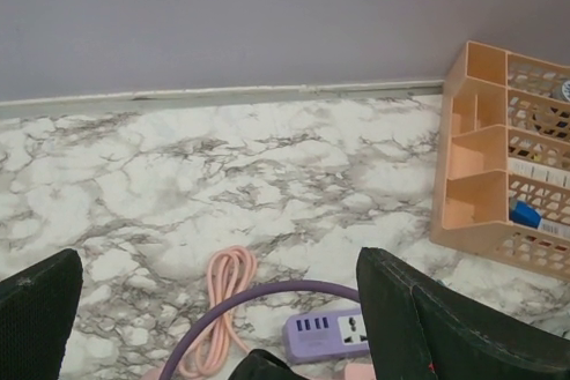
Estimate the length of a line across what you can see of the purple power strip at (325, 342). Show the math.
Actual size: about 5.2 cm
Endpoints: (322, 313), (328, 359)
Size in the image = sqrt((328 - 322)^2 + (359 - 313)^2) = 46 px
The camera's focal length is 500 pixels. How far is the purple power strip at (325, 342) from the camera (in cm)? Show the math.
Depth = focal length * actual size / size in the image = 500 * 5.2 / 46 = 56.5 cm
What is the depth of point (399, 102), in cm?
82.0
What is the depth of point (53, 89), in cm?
74.9
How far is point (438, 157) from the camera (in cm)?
75.7
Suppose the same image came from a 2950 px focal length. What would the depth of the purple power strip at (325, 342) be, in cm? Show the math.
Depth = focal length * actual size / size in the image = 2950 * 5.2 / 46 = 333.5 cm
